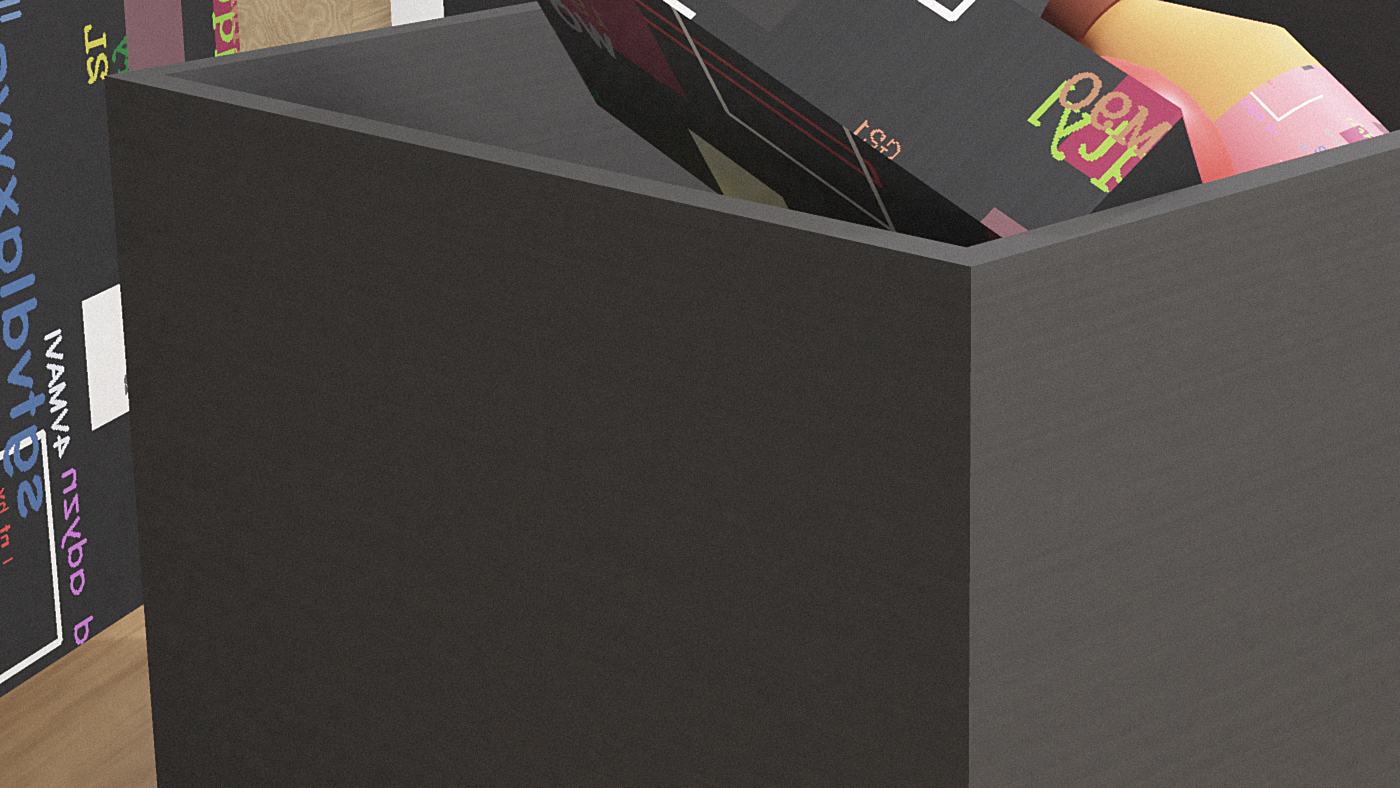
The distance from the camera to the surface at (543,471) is 63 centimeters.
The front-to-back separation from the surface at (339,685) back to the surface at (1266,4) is 24 centimeters.
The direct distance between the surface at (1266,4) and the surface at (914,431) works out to 42 centimeters.
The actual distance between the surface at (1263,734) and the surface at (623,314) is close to 15 centimeters.
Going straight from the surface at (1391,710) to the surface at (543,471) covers 18 centimeters.
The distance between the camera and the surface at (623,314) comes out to 60 centimeters.
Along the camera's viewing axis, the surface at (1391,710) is 65 centimeters out.
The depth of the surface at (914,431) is 55 centimeters.
